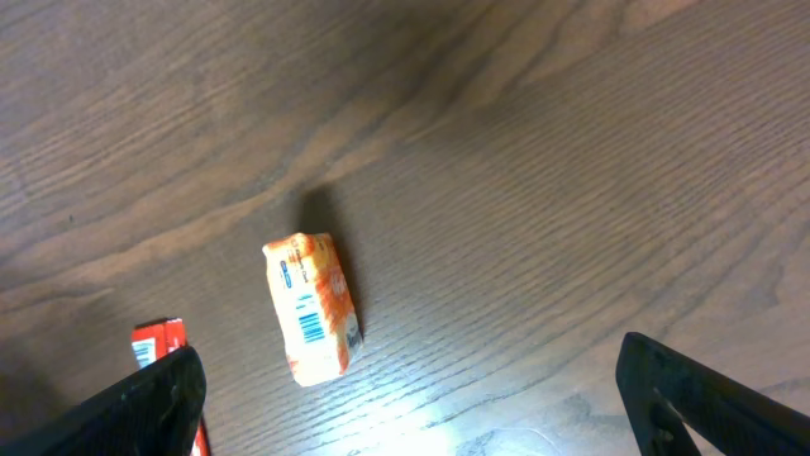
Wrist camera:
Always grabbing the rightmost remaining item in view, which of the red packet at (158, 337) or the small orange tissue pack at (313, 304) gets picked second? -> the red packet
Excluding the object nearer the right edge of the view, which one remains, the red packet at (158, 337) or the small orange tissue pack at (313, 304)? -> the red packet
